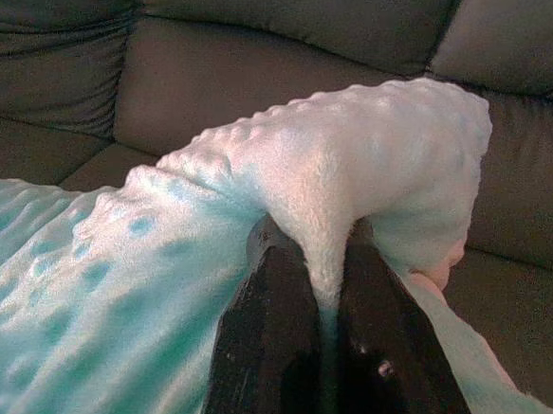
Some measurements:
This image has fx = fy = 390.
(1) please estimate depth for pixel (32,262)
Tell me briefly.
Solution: 126 millimetres.
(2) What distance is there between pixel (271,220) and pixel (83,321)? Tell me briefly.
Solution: Best guess: 54 millimetres.
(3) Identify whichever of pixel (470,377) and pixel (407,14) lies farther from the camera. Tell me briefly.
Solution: Probably pixel (407,14).
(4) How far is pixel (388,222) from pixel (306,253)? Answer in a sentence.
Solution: The distance is about 55 millimetres.
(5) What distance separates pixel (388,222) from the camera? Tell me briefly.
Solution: Somewhere near 119 millimetres.
